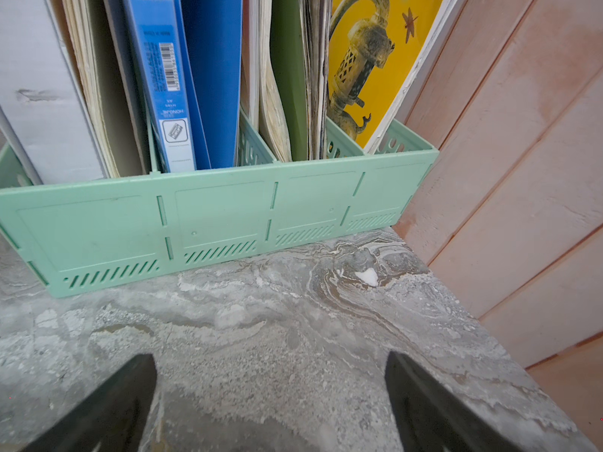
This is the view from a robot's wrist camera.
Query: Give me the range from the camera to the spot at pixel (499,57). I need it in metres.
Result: Approx. 0.25 metres.
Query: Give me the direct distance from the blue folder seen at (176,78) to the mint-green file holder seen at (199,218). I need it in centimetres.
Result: Approx. 8 centimetres.
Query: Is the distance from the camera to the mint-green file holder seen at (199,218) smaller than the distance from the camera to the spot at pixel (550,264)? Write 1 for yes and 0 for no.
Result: 1
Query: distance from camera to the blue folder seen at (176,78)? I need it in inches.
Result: Approx. 5 inches.
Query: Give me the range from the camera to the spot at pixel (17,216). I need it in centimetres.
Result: Approx. 12 centimetres.
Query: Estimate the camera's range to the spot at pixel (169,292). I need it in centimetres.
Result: Approx. 20 centimetres.
